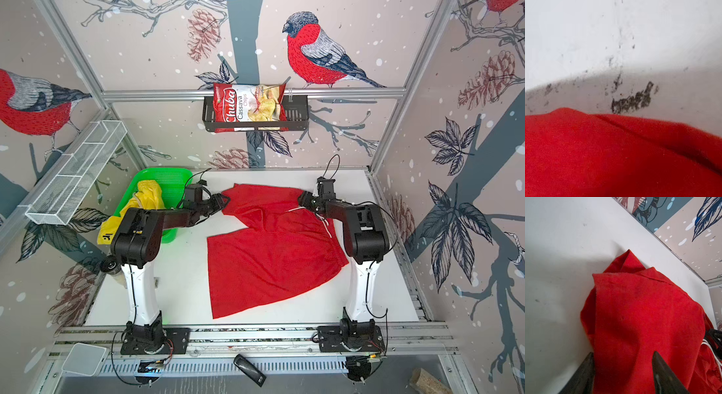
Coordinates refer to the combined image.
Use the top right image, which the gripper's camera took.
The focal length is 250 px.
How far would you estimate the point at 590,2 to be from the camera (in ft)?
0.547

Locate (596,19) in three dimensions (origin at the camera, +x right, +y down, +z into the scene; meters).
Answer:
(-0.016, -0.043, 0.160)

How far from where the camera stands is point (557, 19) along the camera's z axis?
0.179m

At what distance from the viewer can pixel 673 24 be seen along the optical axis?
0.132 m

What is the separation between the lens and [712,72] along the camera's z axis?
0.114m

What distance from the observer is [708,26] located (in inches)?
4.78

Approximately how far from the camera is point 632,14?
0.480 feet

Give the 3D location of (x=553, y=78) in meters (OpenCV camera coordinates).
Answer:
(-0.045, -0.010, 0.165)

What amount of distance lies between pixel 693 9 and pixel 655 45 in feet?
0.076

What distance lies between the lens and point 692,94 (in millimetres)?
116

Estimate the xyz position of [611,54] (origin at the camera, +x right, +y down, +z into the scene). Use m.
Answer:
(-0.007, -0.022, 0.146)

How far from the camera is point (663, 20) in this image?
5.32 inches

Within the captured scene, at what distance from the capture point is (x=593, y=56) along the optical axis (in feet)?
0.502
